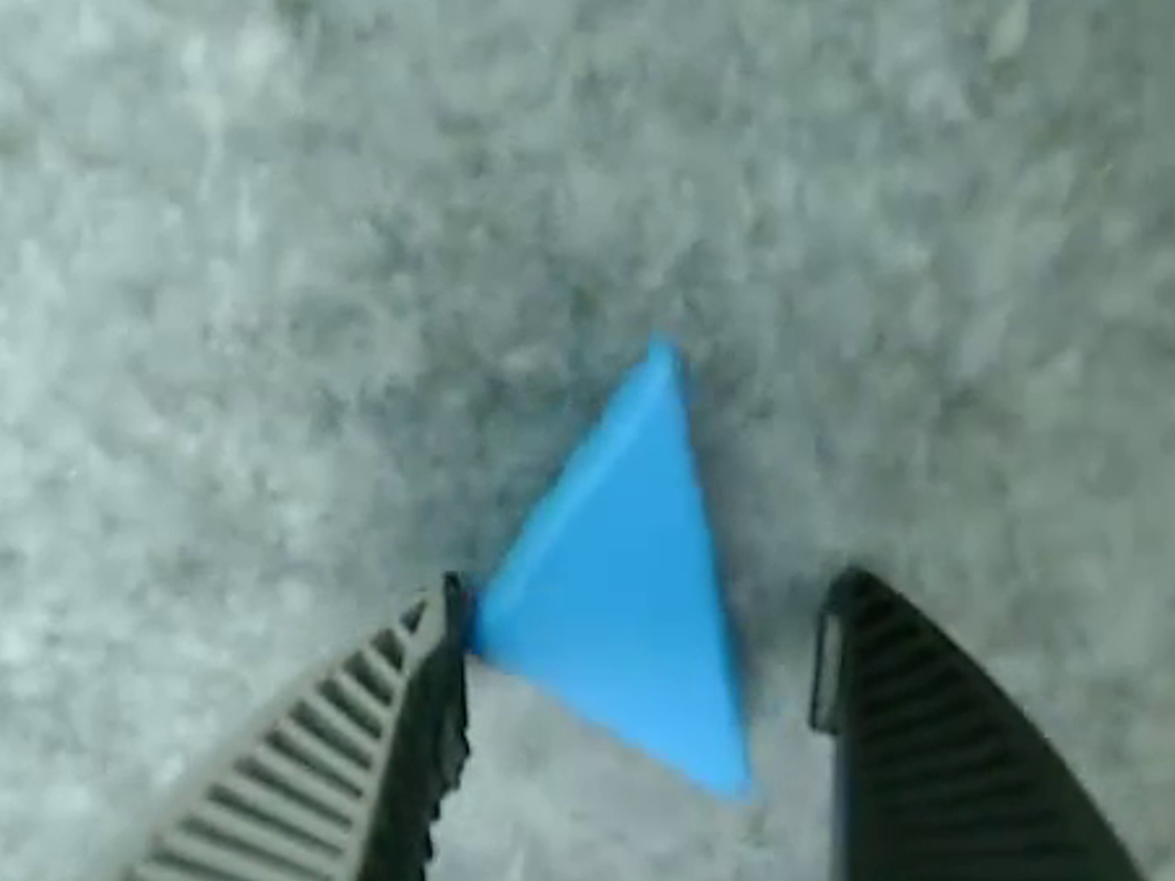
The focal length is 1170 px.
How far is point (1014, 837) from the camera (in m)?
0.087
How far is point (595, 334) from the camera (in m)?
0.110
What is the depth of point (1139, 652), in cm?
12.6
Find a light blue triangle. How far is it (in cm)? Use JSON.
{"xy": [613, 564], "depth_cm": 10.9}
